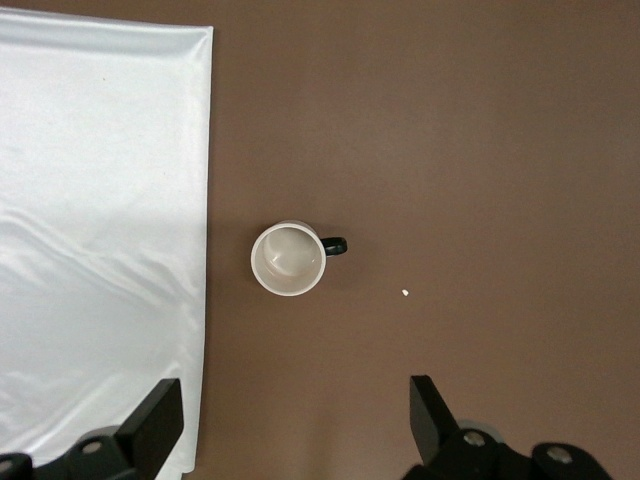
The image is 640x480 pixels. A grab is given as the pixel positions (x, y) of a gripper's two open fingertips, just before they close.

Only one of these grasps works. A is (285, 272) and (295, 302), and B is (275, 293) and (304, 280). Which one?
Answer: A

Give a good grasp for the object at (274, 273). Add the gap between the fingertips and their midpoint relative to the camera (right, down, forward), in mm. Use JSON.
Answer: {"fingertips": [[308, 263], [329, 271]], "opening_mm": 31, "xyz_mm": [-5, 35, 520]}

